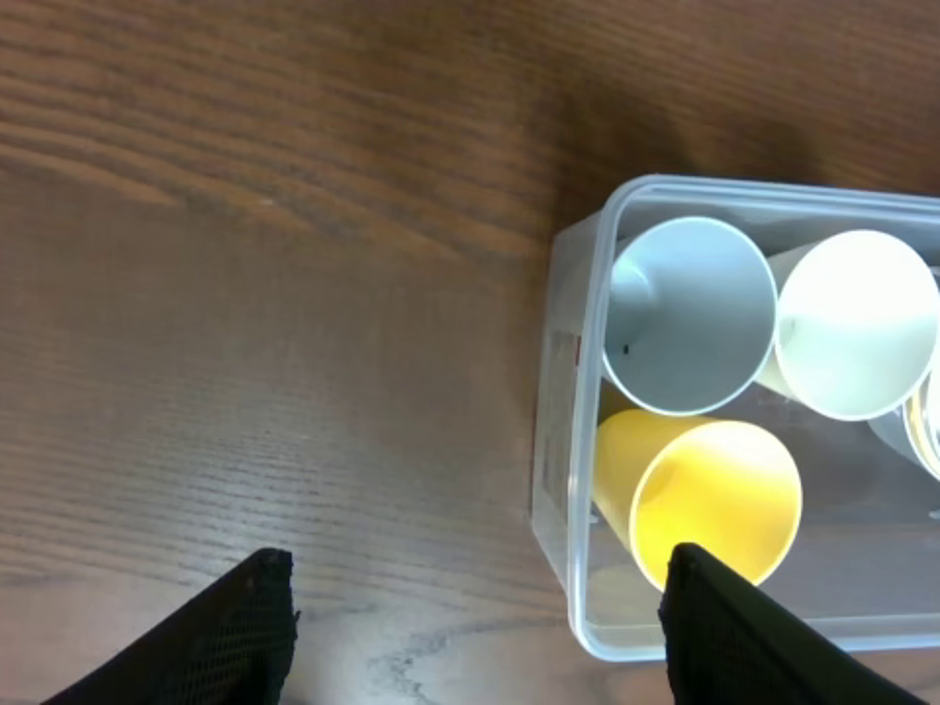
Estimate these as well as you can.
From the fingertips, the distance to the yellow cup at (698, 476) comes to 23.6 centimetres.
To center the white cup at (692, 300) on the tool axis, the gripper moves 10.5 centimetres right and 3.6 centimetres down.
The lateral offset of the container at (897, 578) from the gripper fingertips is 24.5 centimetres right.
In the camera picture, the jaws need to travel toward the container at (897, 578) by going down.
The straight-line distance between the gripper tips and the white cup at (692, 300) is 23.4 centimetres.
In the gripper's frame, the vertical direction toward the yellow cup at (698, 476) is down.
